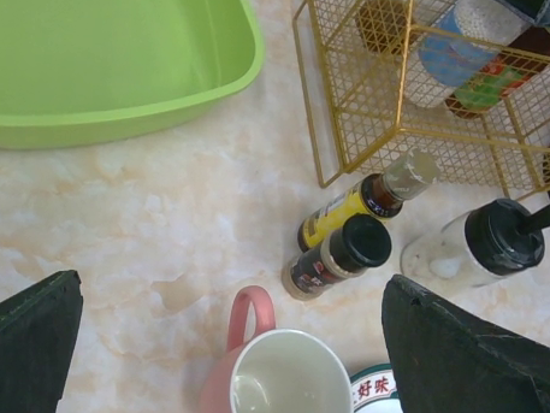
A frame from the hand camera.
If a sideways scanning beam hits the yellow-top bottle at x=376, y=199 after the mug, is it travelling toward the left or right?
Right.
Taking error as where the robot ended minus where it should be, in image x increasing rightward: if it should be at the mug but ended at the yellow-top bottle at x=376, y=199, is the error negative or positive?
Positive.
